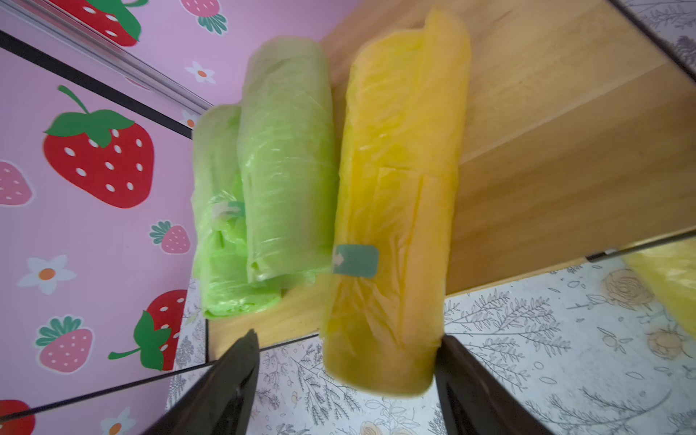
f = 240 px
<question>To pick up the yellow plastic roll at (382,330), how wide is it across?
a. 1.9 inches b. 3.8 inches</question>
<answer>a</answer>
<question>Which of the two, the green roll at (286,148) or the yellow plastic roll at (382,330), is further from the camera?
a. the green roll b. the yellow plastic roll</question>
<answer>a</answer>
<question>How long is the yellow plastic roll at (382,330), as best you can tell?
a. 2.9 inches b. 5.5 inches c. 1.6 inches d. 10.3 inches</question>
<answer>b</answer>
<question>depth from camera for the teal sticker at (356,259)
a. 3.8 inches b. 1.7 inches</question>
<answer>a</answer>
